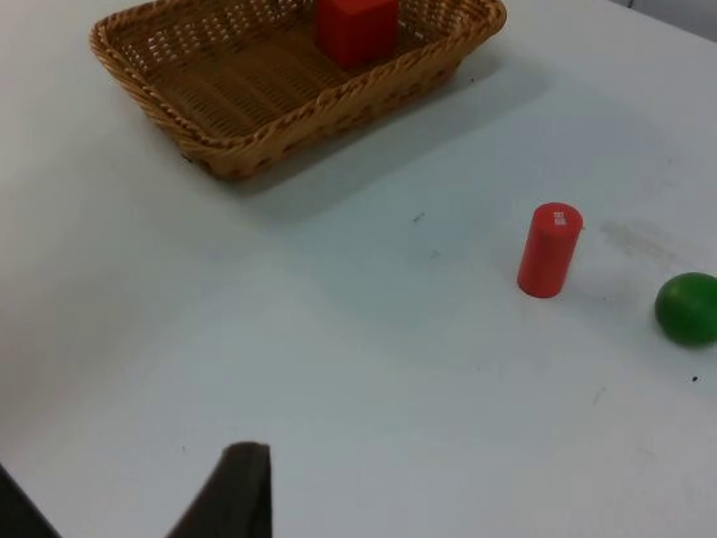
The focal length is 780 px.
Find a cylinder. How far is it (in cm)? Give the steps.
Position in the image: (550, 249)
Endpoints: (536, 298), (562, 203)
Span in pixels = √((562 − 536)² + (298 − 203)²) = 98 px
Real span ≈ 6.6 cm
Distance from the camera = focal length × real span ÷ span in pixels = 780 × 6.6 ÷ 98 = 52.5 cm
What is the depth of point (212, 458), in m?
0.440
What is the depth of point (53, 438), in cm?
45.1
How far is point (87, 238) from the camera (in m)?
0.557
